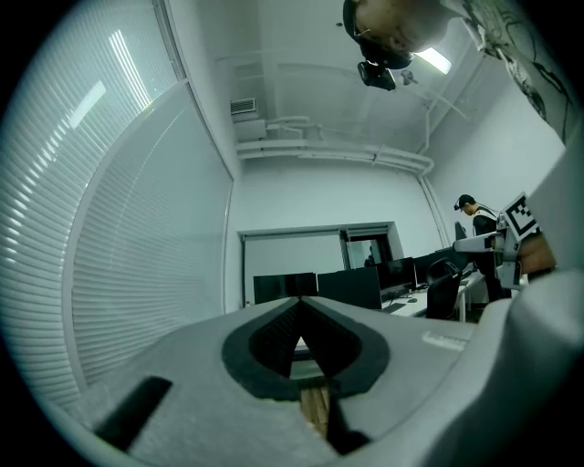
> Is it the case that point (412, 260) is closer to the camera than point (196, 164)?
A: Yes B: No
B: No
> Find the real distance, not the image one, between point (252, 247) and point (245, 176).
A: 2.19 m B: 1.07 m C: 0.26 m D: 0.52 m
B: 1.07 m
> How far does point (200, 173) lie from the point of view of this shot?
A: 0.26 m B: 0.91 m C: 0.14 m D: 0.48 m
B: 0.91 m
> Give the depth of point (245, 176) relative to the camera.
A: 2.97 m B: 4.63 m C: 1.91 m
C: 1.91 m
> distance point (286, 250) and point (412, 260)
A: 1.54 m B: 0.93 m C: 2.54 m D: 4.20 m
A: 1.54 m
